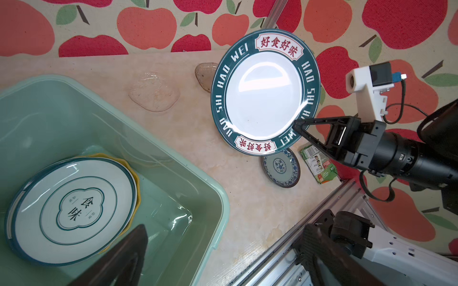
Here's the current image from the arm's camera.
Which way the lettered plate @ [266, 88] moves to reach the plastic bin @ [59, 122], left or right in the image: left.
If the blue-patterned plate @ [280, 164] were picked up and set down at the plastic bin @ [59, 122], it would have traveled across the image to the left.
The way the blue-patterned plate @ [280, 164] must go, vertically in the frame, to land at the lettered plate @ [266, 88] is up.
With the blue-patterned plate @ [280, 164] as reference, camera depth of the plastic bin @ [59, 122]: closer.
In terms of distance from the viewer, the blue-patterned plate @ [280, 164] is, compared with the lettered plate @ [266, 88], farther.
